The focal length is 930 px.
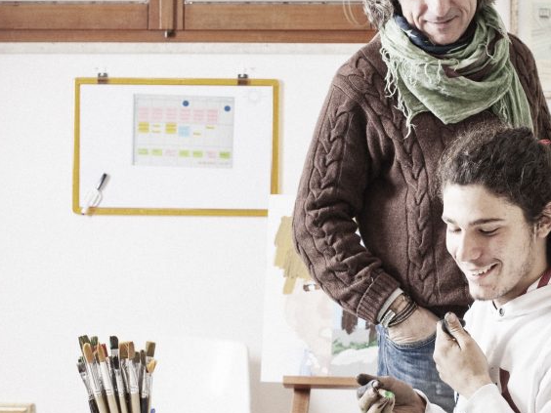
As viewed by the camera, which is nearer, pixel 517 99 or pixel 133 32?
pixel 517 99

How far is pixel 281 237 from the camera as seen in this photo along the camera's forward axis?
279 centimetres

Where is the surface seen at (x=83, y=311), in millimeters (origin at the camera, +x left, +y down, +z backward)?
(606, 333, -2909)

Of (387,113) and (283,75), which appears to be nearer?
(387,113)

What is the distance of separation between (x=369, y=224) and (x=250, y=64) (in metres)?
1.22

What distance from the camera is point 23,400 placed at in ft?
9.51

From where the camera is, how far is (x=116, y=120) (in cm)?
291

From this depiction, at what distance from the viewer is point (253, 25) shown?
2965 millimetres

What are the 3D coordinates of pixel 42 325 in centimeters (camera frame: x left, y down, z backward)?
(74, 38, -291)

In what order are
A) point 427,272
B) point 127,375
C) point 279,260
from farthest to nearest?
1. point 279,260
2. point 427,272
3. point 127,375

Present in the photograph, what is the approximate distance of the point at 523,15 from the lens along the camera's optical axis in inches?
111

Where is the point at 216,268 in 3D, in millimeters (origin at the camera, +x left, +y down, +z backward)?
(186, 197, -2910)

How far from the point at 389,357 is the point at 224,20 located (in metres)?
1.52

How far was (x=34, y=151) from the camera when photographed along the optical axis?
2911mm

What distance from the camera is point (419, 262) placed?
1.72 metres

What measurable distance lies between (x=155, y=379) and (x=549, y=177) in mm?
1715

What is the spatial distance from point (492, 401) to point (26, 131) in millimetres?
2052

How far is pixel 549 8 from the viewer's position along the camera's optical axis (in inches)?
111

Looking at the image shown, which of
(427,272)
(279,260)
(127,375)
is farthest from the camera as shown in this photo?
(279,260)

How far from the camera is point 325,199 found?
1764mm

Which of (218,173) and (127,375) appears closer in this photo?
(127,375)

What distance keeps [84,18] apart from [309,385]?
1.36m

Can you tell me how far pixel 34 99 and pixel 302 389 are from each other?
1.23 metres
